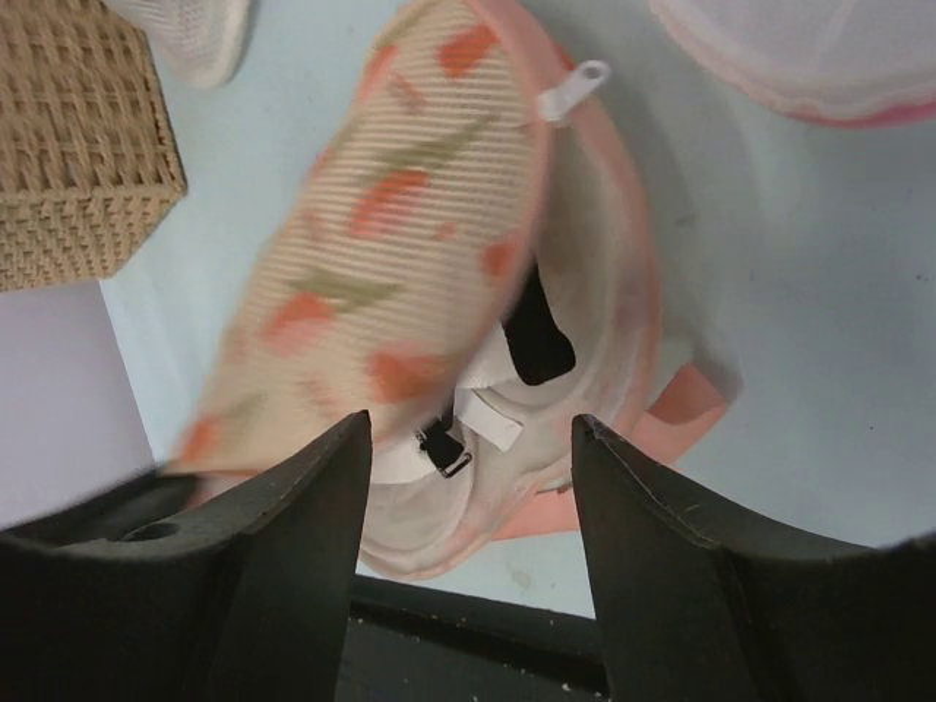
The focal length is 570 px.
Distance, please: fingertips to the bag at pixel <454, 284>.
37 mm
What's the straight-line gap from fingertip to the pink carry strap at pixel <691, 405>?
90 mm
